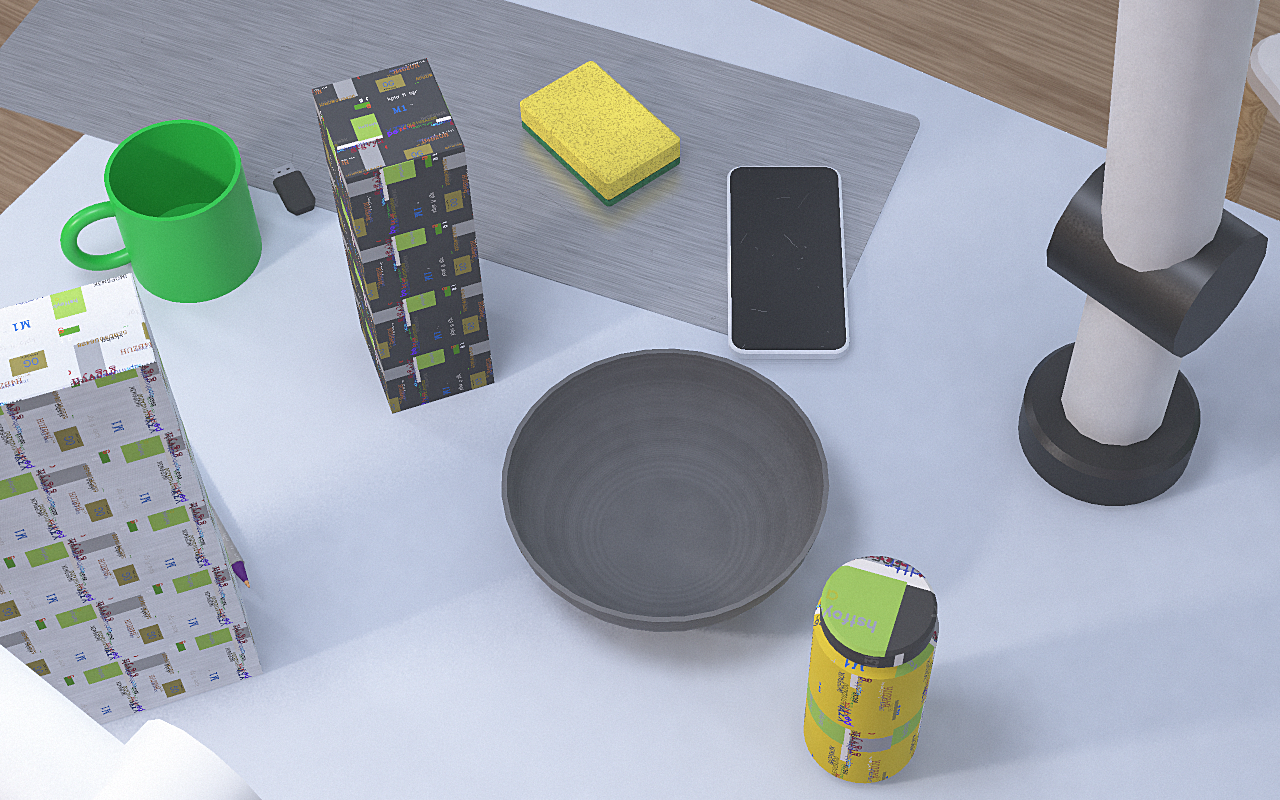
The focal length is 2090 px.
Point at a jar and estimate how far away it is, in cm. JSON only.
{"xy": [870, 668], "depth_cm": 101.1}
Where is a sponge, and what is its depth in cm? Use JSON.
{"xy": [600, 133], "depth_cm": 135.4}
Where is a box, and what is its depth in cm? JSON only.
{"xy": [407, 231], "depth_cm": 113.5}
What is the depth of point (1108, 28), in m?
2.687
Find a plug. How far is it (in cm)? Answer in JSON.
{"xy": [293, 190], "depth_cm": 135.3}
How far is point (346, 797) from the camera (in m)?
1.113
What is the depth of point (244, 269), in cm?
131.4
